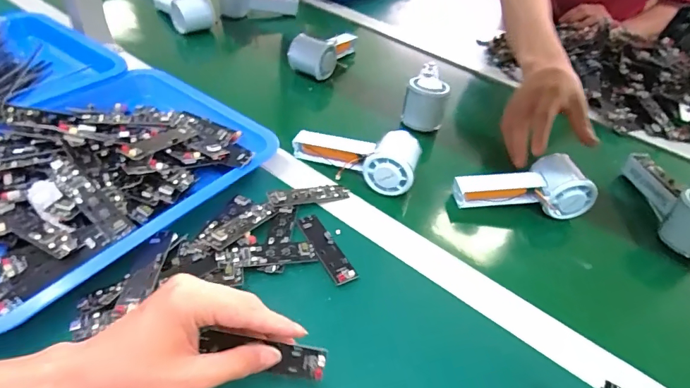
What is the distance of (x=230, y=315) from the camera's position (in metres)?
0.270

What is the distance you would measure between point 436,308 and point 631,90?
56.1 centimetres

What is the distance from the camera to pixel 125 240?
36.8 centimetres

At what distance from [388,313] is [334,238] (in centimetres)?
9.7

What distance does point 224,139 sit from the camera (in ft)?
1.622

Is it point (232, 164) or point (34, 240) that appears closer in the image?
point (34, 240)

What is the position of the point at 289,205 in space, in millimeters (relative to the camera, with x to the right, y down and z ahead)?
(-59, 12, 453)

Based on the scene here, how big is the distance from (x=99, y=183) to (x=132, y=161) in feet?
0.140

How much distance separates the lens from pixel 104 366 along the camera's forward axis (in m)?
0.246

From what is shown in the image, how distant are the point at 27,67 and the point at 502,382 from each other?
723 millimetres

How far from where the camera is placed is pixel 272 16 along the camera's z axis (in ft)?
2.820

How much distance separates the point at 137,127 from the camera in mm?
480

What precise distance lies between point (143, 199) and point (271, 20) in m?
0.579

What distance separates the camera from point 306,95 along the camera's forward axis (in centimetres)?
68.9

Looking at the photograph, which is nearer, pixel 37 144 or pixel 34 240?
pixel 34 240

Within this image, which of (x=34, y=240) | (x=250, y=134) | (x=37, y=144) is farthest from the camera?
(x=250, y=134)

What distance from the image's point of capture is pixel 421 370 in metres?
0.349

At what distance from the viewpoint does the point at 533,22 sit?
61.9cm

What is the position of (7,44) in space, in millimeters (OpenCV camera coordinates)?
(-468, -207, 592)

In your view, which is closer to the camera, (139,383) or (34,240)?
(139,383)

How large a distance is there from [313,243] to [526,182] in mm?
260

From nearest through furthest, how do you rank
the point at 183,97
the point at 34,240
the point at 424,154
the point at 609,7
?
the point at 34,240 < the point at 183,97 < the point at 424,154 < the point at 609,7

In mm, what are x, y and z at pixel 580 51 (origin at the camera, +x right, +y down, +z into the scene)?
(407, -245, 735)
